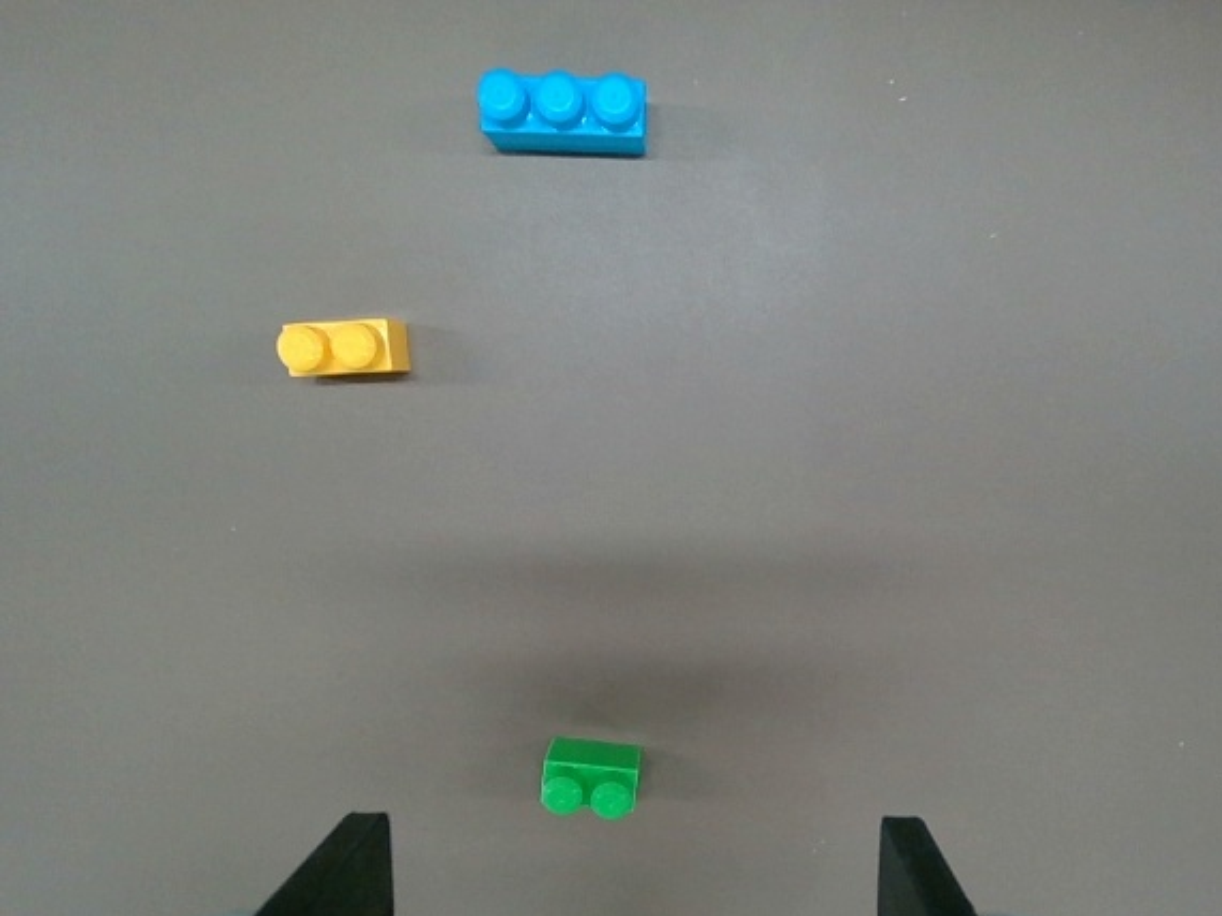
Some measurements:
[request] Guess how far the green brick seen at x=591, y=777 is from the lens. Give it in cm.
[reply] 55.2 cm.
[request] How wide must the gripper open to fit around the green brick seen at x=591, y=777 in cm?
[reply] 6.5 cm.
